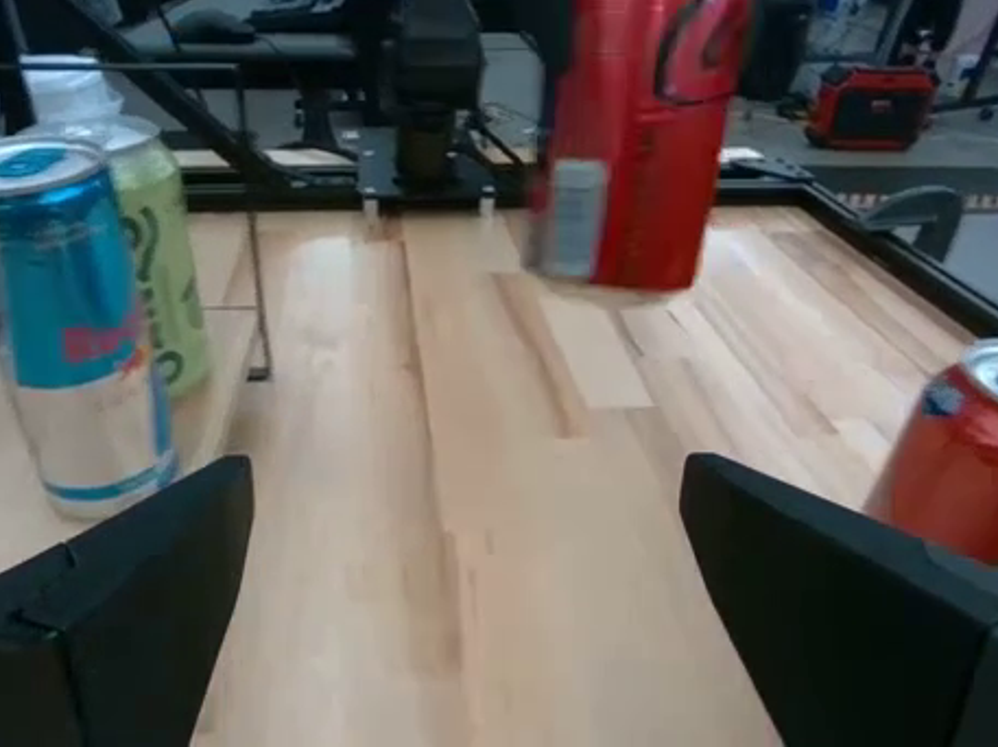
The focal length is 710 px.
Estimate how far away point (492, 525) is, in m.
0.334
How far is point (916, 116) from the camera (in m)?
3.420
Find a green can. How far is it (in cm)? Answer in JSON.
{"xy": [145, 171], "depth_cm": 27.7}
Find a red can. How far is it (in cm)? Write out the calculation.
Pixel: (625, 191)
Endpoints: (558, 102), (721, 134)
Span in the image = sqrt((721 - 558)^2 + (134 - 102)^2) = 166 px
True span: about 5.5 cm
Distance from the camera = focal length * true span / span in the image = 710 * 5.5 / 166 = 23.5 cm
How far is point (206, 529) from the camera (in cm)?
8.8
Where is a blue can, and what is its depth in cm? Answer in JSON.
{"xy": [73, 339], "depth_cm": 22.8}
